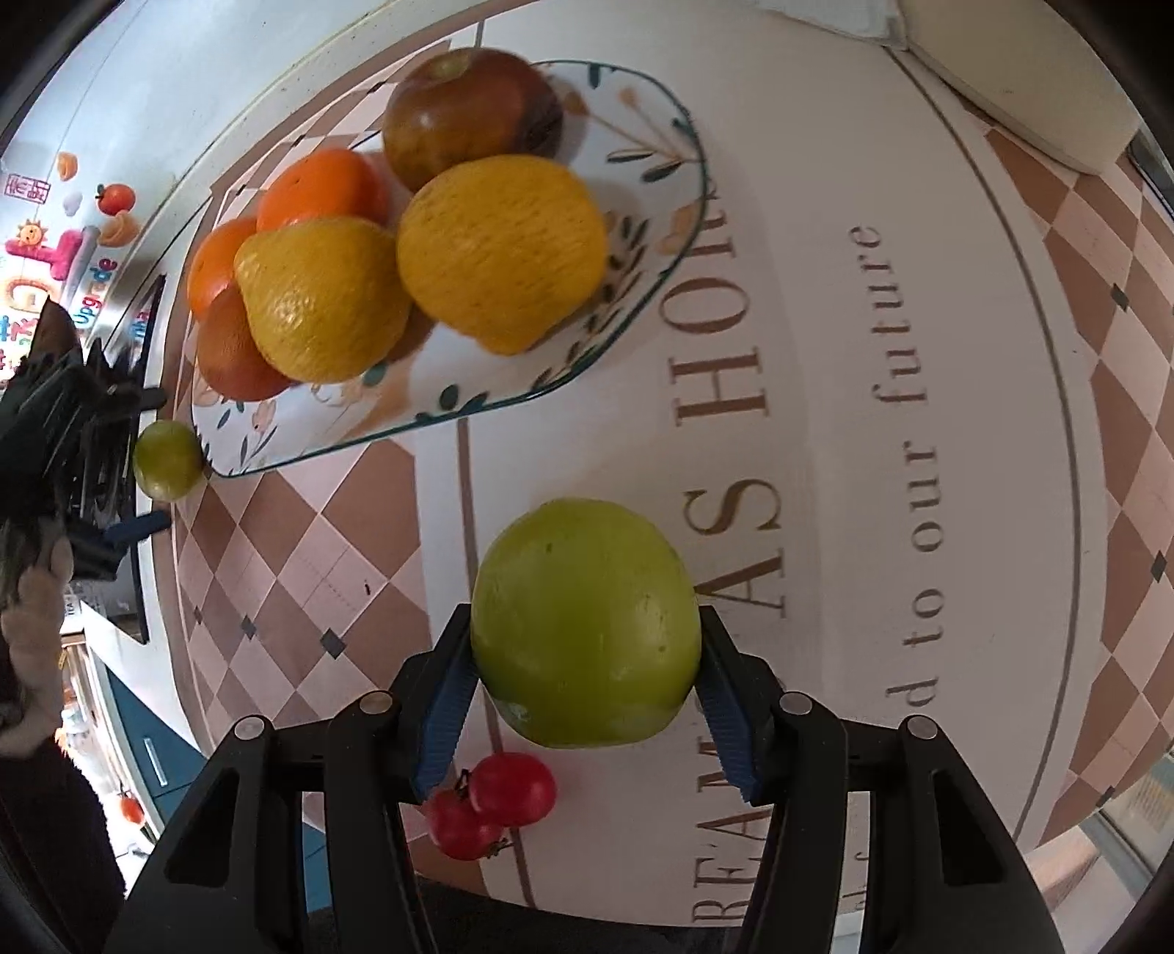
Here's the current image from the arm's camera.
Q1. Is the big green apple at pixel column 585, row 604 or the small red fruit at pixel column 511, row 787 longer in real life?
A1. big green apple

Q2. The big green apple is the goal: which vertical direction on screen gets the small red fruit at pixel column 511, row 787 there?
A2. up

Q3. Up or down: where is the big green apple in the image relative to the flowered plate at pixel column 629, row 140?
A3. down

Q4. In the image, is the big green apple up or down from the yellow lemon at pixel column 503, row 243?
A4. down

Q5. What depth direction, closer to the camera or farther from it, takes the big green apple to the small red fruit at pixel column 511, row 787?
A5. farther

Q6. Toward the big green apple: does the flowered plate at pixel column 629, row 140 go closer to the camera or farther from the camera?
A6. closer

